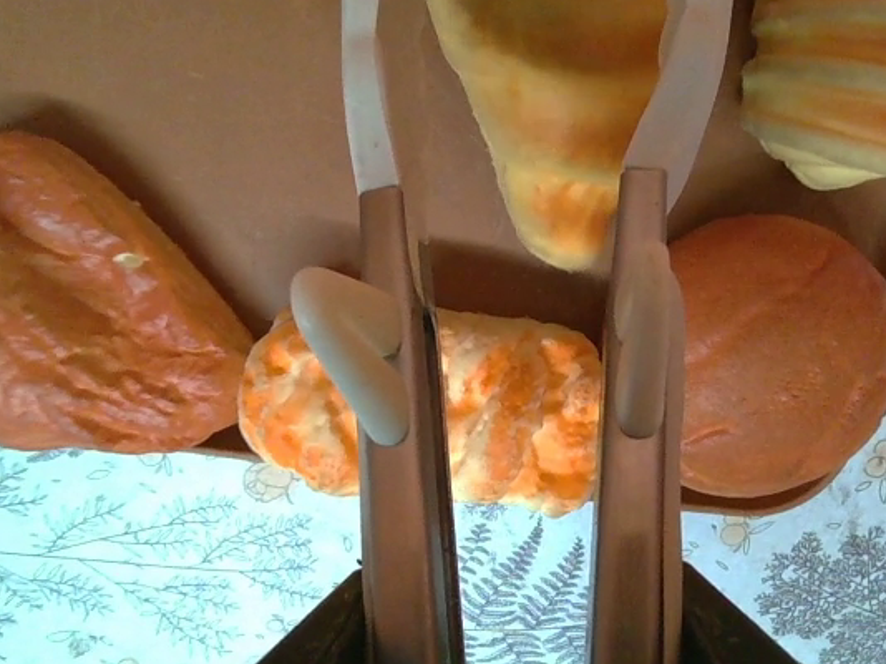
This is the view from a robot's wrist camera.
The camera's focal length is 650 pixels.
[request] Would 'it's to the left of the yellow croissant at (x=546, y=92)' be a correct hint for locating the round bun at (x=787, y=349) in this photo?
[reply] no
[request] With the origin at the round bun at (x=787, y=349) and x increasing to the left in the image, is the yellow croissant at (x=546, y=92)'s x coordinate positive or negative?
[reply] positive
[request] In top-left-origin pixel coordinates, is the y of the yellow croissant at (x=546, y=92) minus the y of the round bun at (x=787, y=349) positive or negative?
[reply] negative
